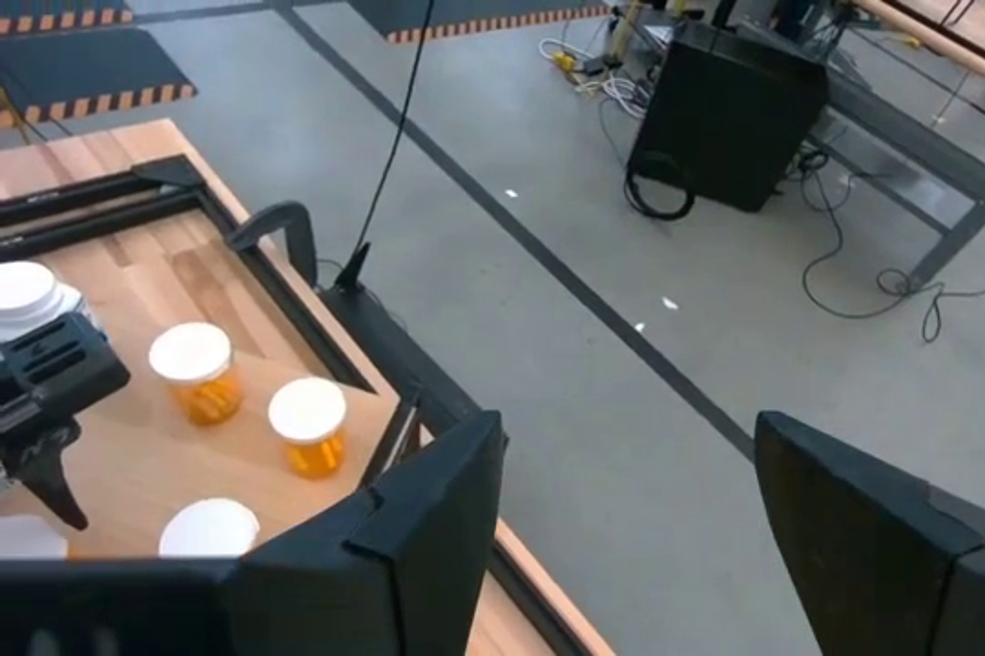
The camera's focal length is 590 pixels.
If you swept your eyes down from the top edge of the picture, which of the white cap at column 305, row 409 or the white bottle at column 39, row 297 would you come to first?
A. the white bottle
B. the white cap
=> A
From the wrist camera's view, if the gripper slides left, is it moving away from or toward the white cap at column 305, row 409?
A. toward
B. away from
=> A
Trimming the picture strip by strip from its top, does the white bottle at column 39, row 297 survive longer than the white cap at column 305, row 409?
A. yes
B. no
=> B
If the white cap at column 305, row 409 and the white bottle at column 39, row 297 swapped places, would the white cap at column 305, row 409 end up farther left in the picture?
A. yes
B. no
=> A
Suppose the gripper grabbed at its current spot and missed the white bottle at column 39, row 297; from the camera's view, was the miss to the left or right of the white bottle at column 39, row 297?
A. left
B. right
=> B
